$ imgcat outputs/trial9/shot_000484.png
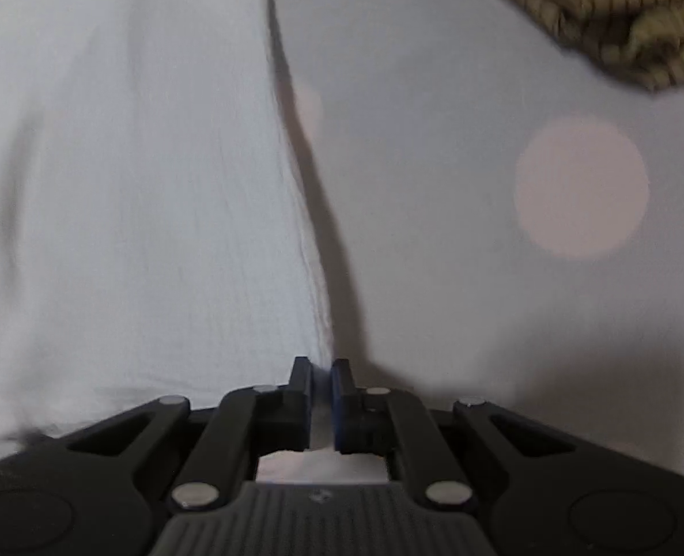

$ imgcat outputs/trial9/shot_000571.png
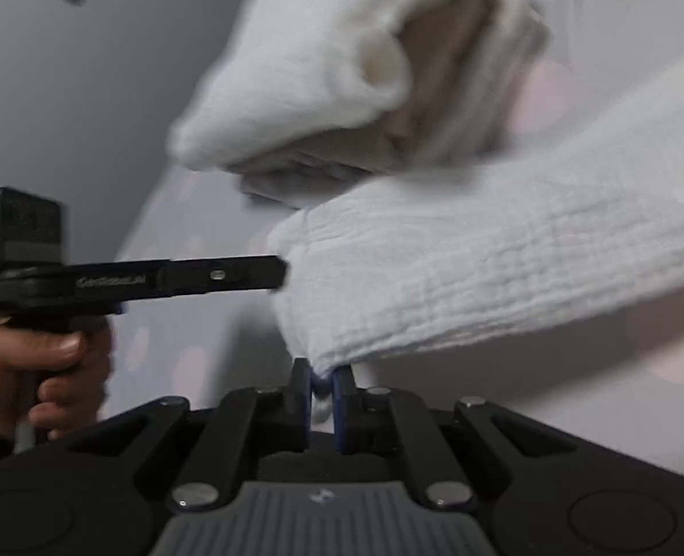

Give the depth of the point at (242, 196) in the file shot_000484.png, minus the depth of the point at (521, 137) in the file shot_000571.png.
-4.2cm.
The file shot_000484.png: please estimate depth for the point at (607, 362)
16.0cm.
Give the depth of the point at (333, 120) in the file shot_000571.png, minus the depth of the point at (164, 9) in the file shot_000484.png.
-3.5cm.
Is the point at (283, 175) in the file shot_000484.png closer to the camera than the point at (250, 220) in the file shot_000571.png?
Yes.
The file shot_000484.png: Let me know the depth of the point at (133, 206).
22.0cm.
